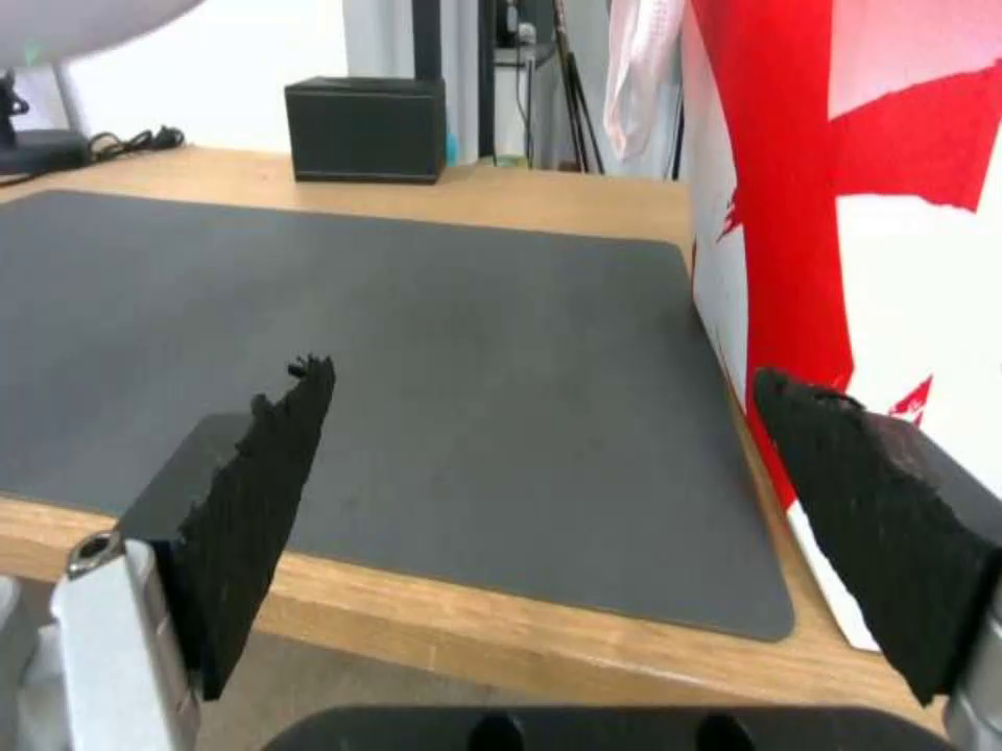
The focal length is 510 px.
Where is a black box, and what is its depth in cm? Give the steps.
Position in the image: (356, 128)
Edges: (290, 129), (445, 131)
Apparent size = sqrt((445 - 290)^2 + (131 - 129)^2) = 155 px
Real size: about 21.1 cm
Distance from the camera = focal length * real size / apparent size = 510 * 21.1 / 155 = 69.4 cm
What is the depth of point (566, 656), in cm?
21.3
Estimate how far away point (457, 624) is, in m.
0.22
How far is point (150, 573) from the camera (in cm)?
7.0
